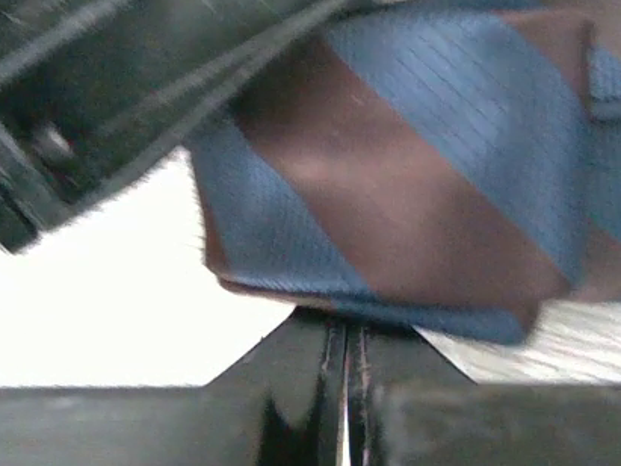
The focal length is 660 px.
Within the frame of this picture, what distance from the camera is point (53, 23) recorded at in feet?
0.31

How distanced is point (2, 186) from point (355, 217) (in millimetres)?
50

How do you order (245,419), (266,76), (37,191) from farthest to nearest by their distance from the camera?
(266,76) → (37,191) → (245,419)

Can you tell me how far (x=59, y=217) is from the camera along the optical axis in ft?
0.32

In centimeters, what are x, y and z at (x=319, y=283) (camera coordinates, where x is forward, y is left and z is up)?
(10.5, -0.2, -0.8)

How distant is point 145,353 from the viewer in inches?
7.24

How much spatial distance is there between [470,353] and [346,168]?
64 mm

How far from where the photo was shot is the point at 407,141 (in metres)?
0.10

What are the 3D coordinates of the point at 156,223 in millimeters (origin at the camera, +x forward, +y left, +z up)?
(171, 39, 3)

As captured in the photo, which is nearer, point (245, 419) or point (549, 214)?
point (245, 419)

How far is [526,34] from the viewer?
0.10m

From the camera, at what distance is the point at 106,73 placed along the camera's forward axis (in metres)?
0.11

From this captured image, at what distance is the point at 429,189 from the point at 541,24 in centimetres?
3.2

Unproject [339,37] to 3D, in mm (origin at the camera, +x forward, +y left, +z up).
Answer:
(114, -5, 35)

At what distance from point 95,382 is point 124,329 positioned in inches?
0.87

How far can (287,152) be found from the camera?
0.11 metres

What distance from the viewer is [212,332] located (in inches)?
6.79

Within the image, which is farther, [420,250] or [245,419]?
[420,250]

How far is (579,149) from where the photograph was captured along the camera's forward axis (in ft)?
0.33

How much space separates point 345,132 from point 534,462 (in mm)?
77

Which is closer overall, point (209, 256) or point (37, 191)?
point (37, 191)

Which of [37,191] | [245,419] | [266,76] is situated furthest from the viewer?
[266,76]

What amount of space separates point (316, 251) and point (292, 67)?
0.04m
